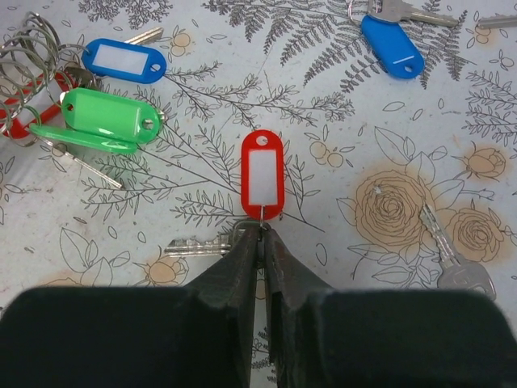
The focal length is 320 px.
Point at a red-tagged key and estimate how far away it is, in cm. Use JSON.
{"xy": [262, 149], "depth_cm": 16.6}
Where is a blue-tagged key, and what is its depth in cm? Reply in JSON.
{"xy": [393, 48], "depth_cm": 17.5}
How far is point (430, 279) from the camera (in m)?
0.149
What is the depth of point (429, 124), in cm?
16.9
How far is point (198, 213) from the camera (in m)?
0.160
